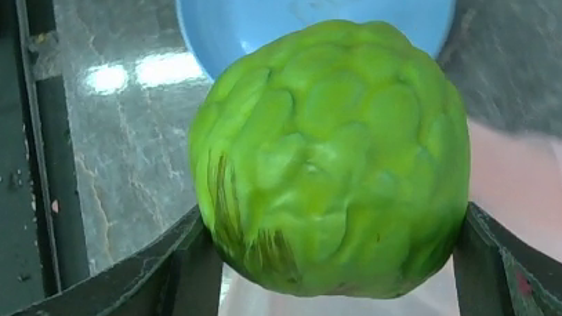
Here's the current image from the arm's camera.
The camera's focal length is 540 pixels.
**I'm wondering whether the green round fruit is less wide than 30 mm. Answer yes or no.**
No.

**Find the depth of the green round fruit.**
103 mm.

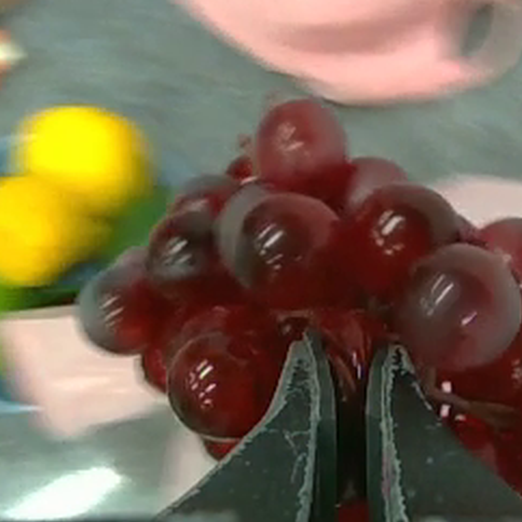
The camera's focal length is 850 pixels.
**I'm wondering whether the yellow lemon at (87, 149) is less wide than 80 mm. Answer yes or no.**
Yes.

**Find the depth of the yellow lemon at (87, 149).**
525 mm.

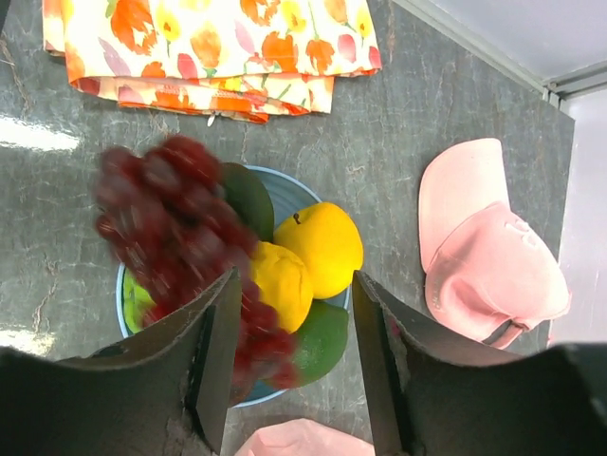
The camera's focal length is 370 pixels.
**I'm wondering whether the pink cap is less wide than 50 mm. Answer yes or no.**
No.

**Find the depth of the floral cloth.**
304 mm.

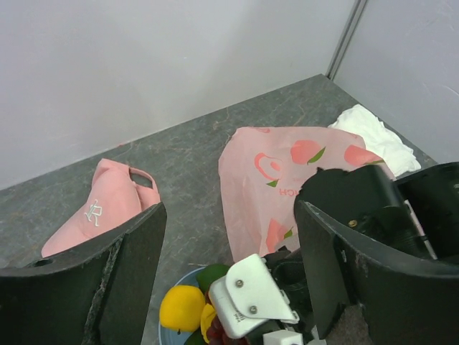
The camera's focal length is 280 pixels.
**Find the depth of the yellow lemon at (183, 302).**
454 mm.

